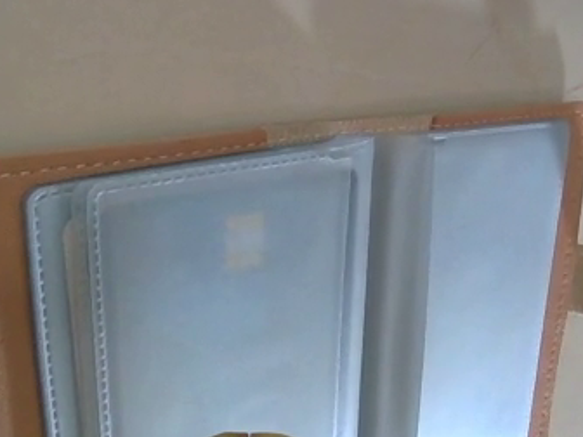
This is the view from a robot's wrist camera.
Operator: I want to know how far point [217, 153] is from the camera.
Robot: 12.4 cm
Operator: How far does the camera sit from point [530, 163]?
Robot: 16.8 cm
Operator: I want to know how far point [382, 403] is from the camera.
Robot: 15.6 cm
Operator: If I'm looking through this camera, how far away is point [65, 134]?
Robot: 11.0 cm
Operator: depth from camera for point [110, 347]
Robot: 11.4 cm
